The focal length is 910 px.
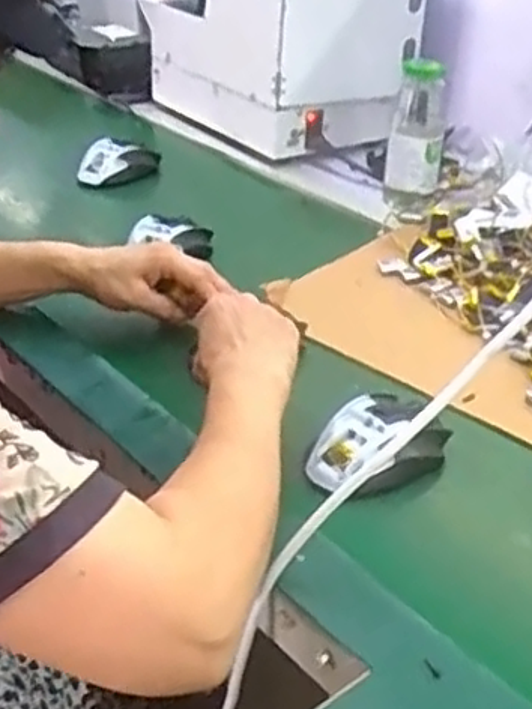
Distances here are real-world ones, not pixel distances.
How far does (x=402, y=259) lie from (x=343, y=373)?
0.610 ft

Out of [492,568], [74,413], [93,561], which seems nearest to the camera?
[93,561]

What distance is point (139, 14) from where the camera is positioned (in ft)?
4.207

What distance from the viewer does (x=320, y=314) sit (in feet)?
2.869

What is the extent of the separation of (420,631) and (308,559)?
0.279 ft

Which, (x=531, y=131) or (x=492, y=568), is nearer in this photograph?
(x=492, y=568)

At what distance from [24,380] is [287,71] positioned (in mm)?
536

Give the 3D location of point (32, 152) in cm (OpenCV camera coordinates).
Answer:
(-31.0, -26.8, 121.5)

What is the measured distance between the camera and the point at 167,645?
44.9cm

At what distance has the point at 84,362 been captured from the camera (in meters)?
0.781

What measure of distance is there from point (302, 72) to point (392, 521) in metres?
0.656

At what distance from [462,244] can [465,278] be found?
0.160ft

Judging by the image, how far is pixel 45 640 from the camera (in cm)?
43.5

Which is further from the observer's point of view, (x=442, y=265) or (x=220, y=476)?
(x=442, y=265)

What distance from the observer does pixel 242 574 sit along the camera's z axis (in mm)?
477

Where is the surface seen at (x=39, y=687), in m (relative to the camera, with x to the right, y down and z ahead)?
(-0.180, 0.265, 0.717)

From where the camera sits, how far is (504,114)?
1172mm

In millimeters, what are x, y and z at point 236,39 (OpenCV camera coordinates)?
(-39, -419, 1224)

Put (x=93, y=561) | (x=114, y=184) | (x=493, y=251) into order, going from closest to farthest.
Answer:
(x=93, y=561), (x=493, y=251), (x=114, y=184)

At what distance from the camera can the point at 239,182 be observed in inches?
45.06

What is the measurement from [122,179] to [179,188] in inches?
2.80

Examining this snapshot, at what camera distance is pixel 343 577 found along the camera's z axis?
56.4 cm

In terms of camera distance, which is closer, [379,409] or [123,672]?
[123,672]
